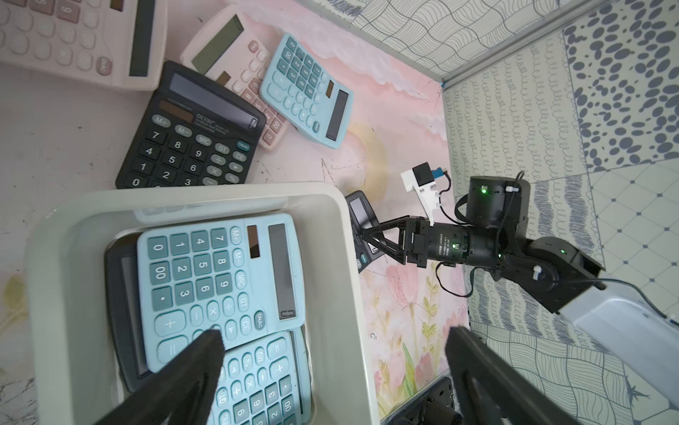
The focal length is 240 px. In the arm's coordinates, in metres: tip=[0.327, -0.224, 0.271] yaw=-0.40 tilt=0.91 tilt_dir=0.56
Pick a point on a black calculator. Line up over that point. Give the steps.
Black calculator: at (201, 127)
Where the gripper would land: (228, 298)
Error right in the picture ≈ -0.040 m
Error up in the picture ≈ 0.179 m
Picture right, in the arm's axes = (cos(yaw), sin(yaw)) = (cos(-0.40), sin(-0.40)) = (0.921, -0.389)
Picture up, in the arm's axes = (-sin(yaw), cos(yaw)) = (0.389, 0.921)
Move = error right × picture right + error up × picture up = -0.040 × (0.921, -0.389) + 0.179 × (0.389, 0.921) = (0.033, 0.180) m
New position = tip + move = (0.327, -0.224) + (0.033, 0.180) = (0.360, -0.044) m
Distance to move = √(0.033² + 0.180²) = 0.183 m
Lined up already (within 0.02 m)? 0.183 ≥ 0.02, so no
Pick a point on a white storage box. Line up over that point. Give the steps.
White storage box: at (79, 384)
Where the gripper would land: (228, 298)
Error right in the picture ≈ -0.089 m
Error up in the picture ≈ -0.032 m
Picture right, in the arm's axes = (cos(yaw), sin(yaw)) = (cos(-0.40), sin(-0.40)) = (0.921, -0.389)
Picture up, in the arm's axes = (-sin(yaw), cos(yaw)) = (0.389, 0.921)
Move = error right × picture right + error up × picture up = -0.089 × (0.921, -0.389) + (-0.032) × (0.389, 0.921) = (-0.094, 0.005) m
New position = tip + move = (0.327, -0.224) + (-0.094, 0.005) = (0.233, -0.219) m
Distance to move = √((-0.094)² + 0.005²) = 0.094 m
Lined up already (within 0.02 m)? 0.094 ≥ 0.02, so no
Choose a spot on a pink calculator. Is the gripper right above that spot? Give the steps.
Pink calculator: at (225, 52)
Where the gripper would land: (228, 298)
Error right in the picture ≈ -0.026 m
Error up in the picture ≈ 0.278 m
Picture right, in the arm's axes = (cos(yaw), sin(yaw)) = (cos(-0.40), sin(-0.40)) = (0.921, -0.389)
Picture up, in the arm's axes = (-sin(yaw), cos(yaw)) = (0.389, 0.921)
Move = error right × picture right + error up × picture up = -0.026 × (0.921, -0.389) + 0.278 × (0.389, 0.921) = (0.084, 0.266) m
New position = tip + move = (0.327, -0.224) + (0.084, 0.266) = (0.411, 0.042) m
Distance to move = √(0.084² + 0.266²) = 0.279 m
Lined up (within 0.02 m)? 0.279 ≥ 0.02, so no
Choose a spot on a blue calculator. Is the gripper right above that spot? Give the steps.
Blue calculator: at (300, 90)
Where the gripper would land: (228, 298)
Error right in the picture ≈ 0.083 m
Error up in the picture ≈ 0.275 m
Picture right, in the arm's axes = (cos(yaw), sin(yaw)) = (cos(-0.40), sin(-0.40)) = (0.921, -0.389)
Picture up, in the arm's axes = (-sin(yaw), cos(yaw)) = (0.389, 0.921)
Move = error right × picture right + error up × picture up = 0.083 × (0.921, -0.389) + 0.275 × (0.389, 0.921) = (0.183, 0.221) m
New position = tip + move = (0.327, -0.224) + (0.183, 0.221) = (0.510, -0.003) m
Distance to move = √(0.183² + 0.221²) = 0.287 m
Lined up (within 0.02 m)? 0.287 ≥ 0.02, so no
